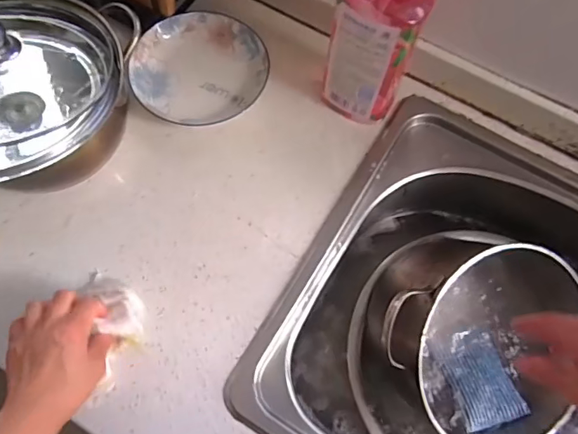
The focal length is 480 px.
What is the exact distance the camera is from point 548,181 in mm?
611

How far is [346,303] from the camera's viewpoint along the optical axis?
65.8 cm

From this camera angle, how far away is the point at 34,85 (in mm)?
854

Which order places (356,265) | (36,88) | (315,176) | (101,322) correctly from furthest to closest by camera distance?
(36,88) > (356,265) > (315,176) > (101,322)

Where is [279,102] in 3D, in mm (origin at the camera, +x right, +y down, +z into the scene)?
(-13, -148, 618)

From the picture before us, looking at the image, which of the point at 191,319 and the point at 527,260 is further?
the point at 527,260

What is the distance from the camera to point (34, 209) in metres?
0.555

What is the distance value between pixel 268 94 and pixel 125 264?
0.277 meters

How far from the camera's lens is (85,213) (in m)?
0.562

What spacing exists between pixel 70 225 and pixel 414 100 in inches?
18.31

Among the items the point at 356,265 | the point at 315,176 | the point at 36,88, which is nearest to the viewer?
the point at 315,176

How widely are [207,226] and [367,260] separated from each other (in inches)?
9.67

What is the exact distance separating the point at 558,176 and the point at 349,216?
27.4cm

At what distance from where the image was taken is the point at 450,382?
62.4cm

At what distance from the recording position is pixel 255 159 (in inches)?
23.67

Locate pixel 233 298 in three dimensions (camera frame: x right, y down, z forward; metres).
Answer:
(-0.063, 0.091, 0.534)

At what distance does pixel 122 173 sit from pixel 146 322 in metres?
0.187

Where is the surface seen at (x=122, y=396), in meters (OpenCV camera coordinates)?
(-0.174, 0.187, 0.490)

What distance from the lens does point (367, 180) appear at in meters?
0.590

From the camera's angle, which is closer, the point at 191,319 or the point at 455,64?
the point at 191,319

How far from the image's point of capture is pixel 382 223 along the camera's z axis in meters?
0.716

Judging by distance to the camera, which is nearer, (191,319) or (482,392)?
(191,319)

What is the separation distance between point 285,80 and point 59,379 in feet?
1.425
